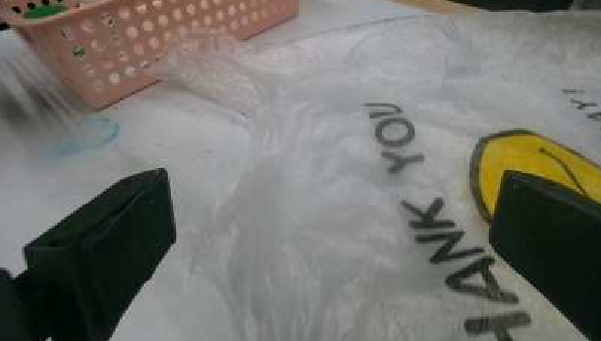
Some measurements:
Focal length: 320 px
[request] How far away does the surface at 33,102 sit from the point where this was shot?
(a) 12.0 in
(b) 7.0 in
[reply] a
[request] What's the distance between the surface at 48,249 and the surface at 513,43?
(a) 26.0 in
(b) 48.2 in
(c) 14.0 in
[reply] c
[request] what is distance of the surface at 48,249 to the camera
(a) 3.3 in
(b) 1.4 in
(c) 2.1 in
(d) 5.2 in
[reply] c
